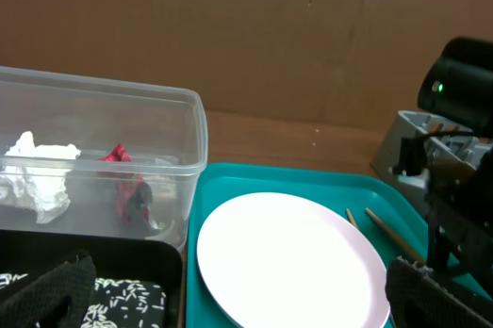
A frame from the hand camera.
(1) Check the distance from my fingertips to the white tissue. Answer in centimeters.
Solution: about 22.0 cm
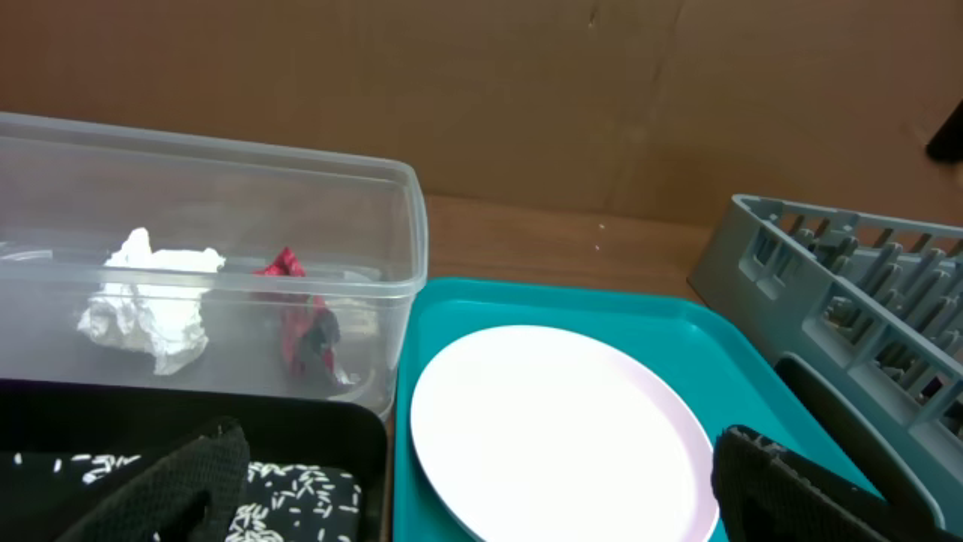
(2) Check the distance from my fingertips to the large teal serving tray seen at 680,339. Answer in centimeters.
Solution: about 38.5 cm
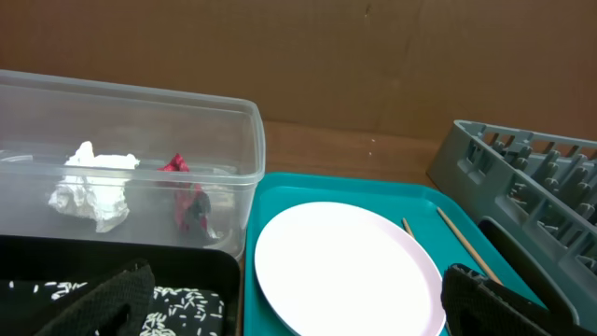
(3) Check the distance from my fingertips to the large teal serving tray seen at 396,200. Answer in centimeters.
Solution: about 38.0 cm
